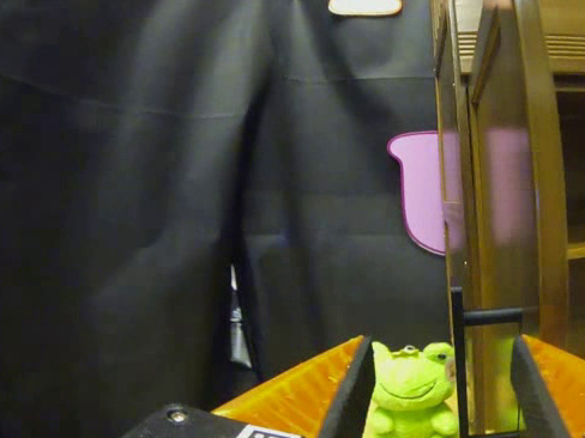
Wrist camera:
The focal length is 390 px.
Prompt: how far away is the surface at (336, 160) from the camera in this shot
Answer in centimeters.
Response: 78.3 centimeters

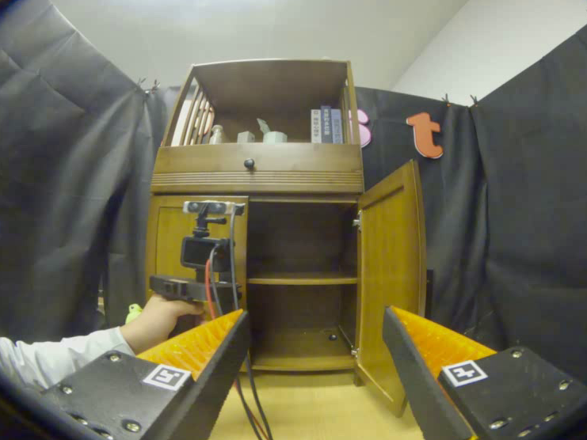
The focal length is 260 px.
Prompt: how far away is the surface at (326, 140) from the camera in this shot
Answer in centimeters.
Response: 89.6 centimeters

